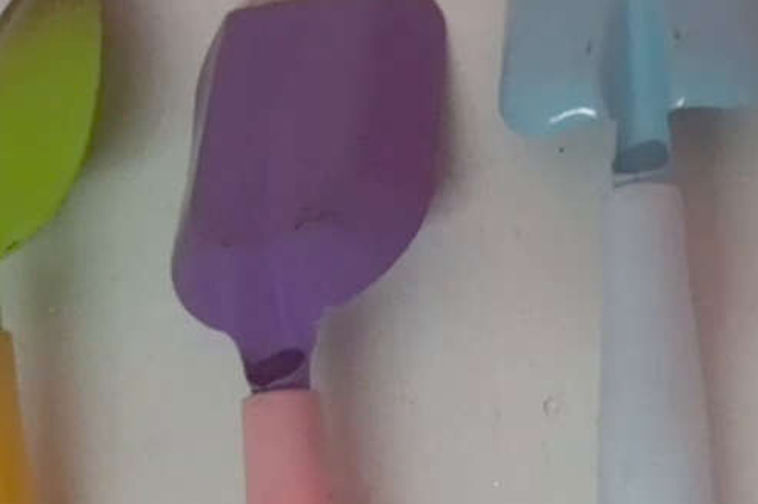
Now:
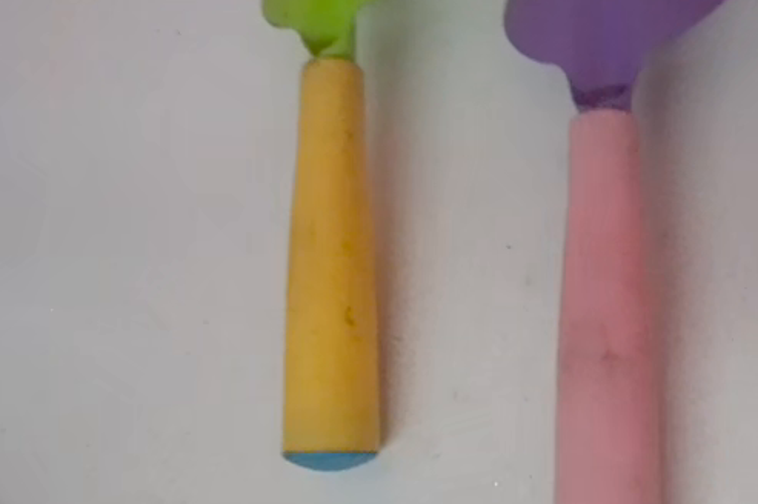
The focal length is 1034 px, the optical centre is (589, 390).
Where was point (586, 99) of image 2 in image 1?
[259, 374]
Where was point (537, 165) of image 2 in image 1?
[226, 419]
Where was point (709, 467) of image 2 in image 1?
out of view
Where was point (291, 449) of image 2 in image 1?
out of view
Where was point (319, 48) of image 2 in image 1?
out of view
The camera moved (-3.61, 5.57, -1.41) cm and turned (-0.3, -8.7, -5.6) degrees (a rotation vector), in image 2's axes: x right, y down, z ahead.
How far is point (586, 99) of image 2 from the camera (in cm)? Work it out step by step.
In image 1: (259, 374)
Lens distortion: small, but non-square pixels can throw off triangulation
Depth ≈ 25.0 cm
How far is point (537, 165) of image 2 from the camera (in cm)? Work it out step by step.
In image 1: (226, 419)
Lens distortion: small, but non-square pixels can throw off triangulation
Depth ≈ 28.2 cm
